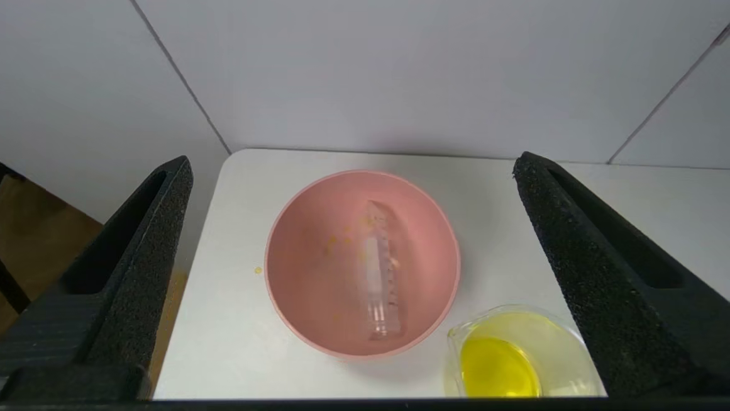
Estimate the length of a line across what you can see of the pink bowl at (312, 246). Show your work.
Physical size ≈ 15.0 cm
Edge pixels: (265, 268), (459, 259)
Apparent size = √((459 − 265)² + (268 − 259)²) = 194 px
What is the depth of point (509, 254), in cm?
37.6
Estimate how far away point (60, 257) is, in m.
1.291
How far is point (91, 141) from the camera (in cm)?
49.8
